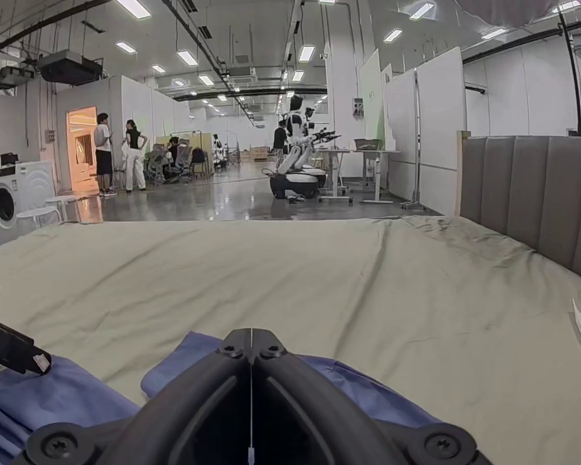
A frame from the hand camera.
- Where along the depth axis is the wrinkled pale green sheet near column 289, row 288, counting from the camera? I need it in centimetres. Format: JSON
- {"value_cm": 54}
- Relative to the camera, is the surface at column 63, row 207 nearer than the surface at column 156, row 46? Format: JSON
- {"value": true}
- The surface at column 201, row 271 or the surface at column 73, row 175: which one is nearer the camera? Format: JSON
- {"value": "surface at column 201, row 271"}
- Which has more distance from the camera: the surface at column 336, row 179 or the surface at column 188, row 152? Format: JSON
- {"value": "surface at column 188, row 152"}
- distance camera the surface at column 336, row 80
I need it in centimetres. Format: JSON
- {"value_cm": 573}
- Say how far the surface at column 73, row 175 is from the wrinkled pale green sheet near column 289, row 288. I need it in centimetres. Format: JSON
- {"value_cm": 832}
